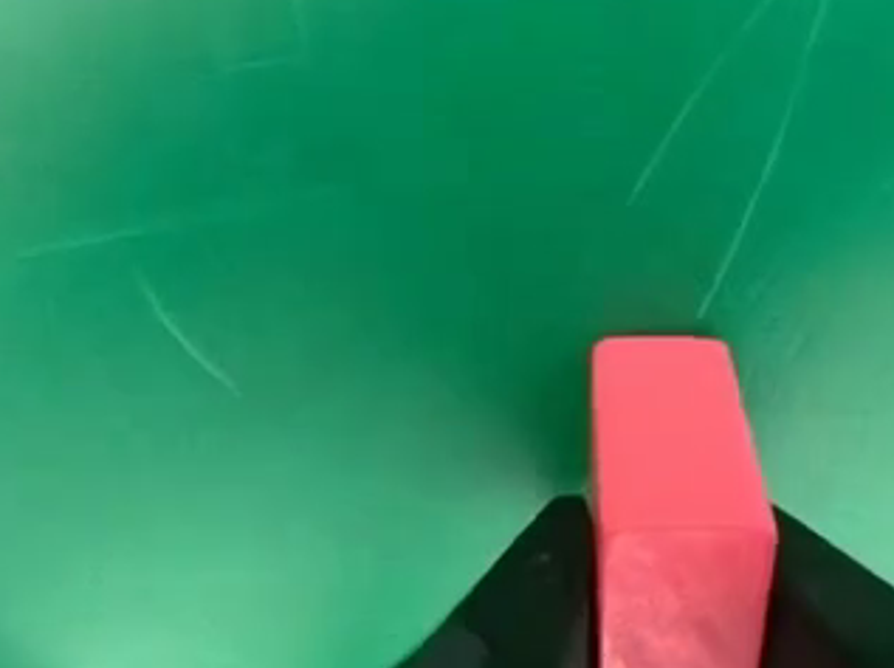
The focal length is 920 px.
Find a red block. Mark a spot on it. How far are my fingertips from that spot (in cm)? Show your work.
Where the fingertips would meet: pixel (650, 543), depth ≈ 11.0 cm
Red block: pixel (686, 531), depth ≈ 7.8 cm
Ahead = object depth - fingertip depth = 7.8 - 11.0 = -3.2 cm
Right of the fingertips ≈ 0.0 cm
Down from the fingertips ≈ -0.6 cm
Distance = sqrt(ahead^2 + right^2 + down^2) = sqrt((-3.2)^2 + 0.0^2 + (-0.6)^2) = 3.3 cm
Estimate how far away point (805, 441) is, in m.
0.124
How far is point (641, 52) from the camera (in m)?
0.093
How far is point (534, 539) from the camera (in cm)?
8.9
